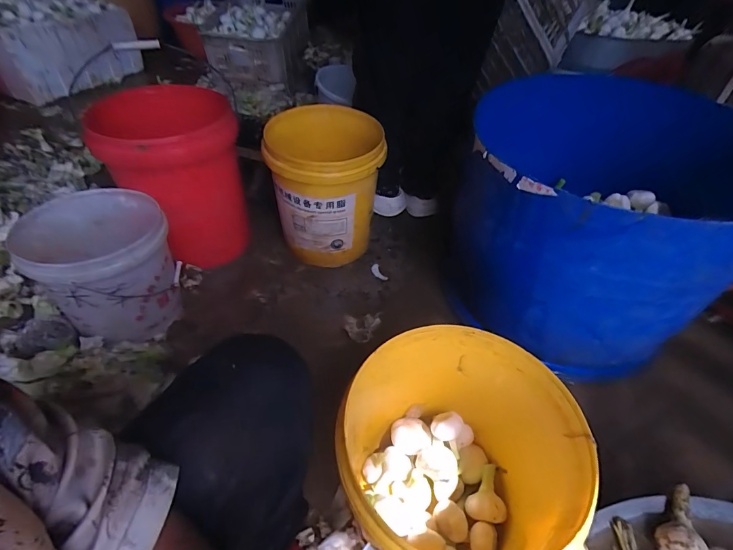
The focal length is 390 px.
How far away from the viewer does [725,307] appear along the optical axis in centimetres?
108.3

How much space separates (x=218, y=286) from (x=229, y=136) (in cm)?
38.9

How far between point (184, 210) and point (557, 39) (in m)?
1.140

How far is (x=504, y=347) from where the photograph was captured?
0.560 metres

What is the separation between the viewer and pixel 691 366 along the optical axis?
3.397ft

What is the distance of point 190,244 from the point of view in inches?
41.19

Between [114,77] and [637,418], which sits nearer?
[637,418]

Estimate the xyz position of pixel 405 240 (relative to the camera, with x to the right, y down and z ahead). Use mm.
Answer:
(122, -107, 1216)

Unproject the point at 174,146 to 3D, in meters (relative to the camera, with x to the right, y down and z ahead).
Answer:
(-0.396, -0.265, 0.800)

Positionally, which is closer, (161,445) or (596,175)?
(161,445)

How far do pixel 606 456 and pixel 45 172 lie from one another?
5.773ft

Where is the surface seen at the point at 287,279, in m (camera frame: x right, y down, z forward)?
(-0.216, 0.012, 1.062)

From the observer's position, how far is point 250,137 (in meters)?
1.227

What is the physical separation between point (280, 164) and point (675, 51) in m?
1.434

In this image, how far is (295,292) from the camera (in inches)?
40.12

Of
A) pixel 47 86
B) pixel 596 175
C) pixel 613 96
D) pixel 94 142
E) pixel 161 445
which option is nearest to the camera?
pixel 161 445

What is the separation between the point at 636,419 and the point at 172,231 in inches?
46.20

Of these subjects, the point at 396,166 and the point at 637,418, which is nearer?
the point at 637,418

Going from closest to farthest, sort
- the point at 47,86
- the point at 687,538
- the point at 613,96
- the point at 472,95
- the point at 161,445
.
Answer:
the point at 161,445 < the point at 687,538 < the point at 613,96 < the point at 472,95 < the point at 47,86

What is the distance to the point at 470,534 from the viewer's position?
62.4 centimetres

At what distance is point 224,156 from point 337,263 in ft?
1.349

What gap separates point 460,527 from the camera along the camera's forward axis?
61.9cm

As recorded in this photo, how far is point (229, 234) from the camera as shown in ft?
3.292
